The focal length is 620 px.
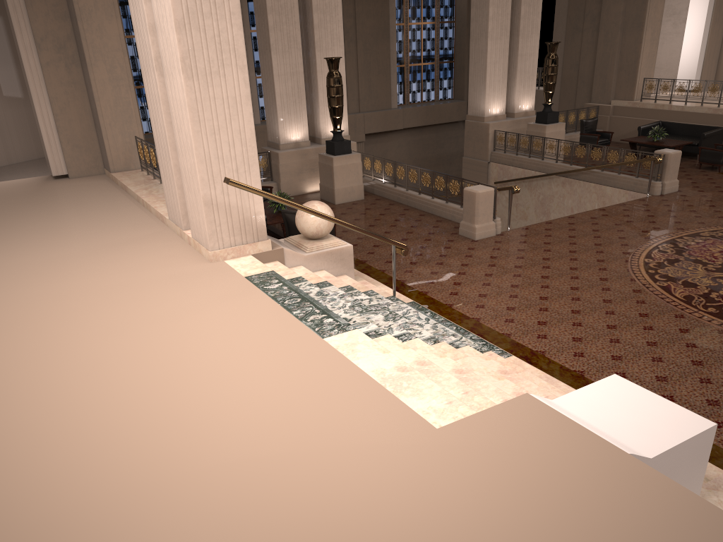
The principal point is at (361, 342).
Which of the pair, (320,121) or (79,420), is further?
(320,121)

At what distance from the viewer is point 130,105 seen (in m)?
11.2

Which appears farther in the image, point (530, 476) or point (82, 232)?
point (82, 232)

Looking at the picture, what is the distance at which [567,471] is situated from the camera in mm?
3490

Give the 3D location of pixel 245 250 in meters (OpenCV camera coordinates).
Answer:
(-1.34, -1.05, 7.16)

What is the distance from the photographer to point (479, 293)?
27.4ft

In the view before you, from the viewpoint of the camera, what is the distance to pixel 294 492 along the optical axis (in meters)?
3.43

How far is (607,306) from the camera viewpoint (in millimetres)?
7798

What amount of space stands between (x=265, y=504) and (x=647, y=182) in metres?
11.9

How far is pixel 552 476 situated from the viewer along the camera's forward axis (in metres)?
3.46

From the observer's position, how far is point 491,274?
896 centimetres

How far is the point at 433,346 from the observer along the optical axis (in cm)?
578

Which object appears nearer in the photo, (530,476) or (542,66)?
(530,476)

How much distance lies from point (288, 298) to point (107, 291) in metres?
1.92

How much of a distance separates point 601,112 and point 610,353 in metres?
14.2

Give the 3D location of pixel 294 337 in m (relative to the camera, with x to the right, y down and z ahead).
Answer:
(-0.56, -0.04, 5.18)

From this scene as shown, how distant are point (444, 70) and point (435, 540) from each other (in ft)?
76.9

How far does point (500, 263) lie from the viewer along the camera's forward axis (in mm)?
9374

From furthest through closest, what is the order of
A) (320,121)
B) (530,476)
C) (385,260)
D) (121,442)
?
(320,121) > (385,260) > (121,442) > (530,476)

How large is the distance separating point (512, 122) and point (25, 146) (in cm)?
1350

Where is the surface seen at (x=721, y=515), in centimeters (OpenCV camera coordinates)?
(181, 87, 313)

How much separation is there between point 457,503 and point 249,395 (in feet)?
5.76

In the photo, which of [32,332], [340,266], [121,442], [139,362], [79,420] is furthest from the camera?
[340,266]
